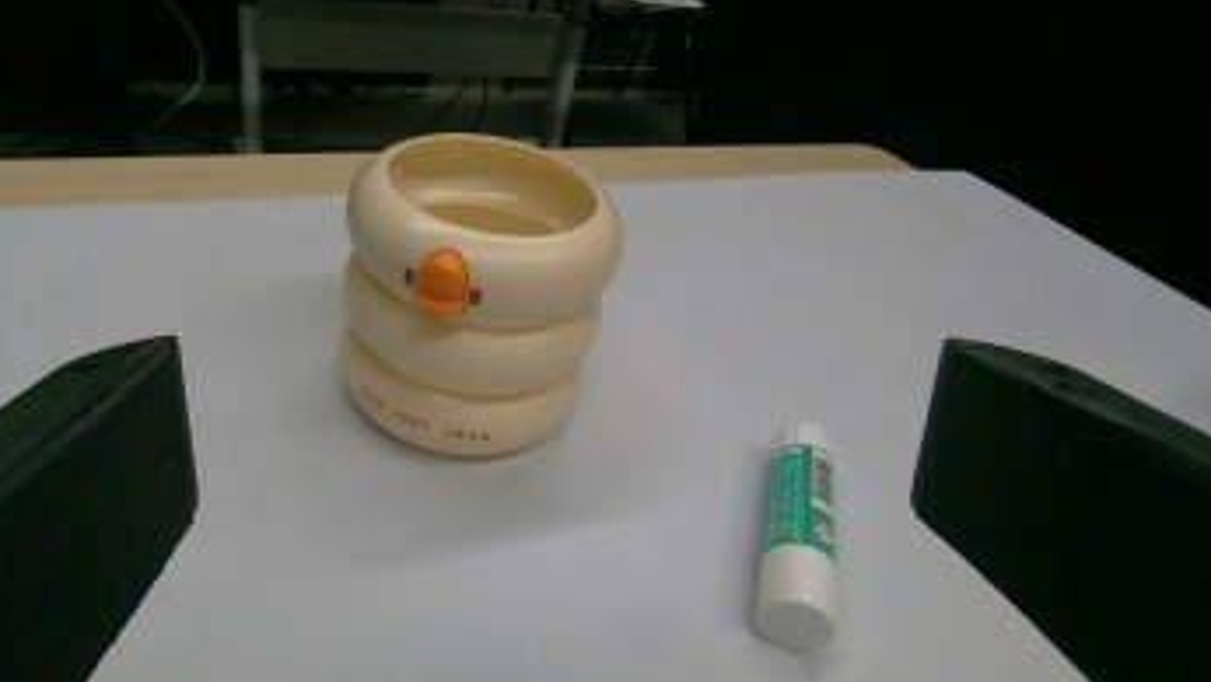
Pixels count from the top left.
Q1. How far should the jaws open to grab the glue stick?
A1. 2.5 centimetres

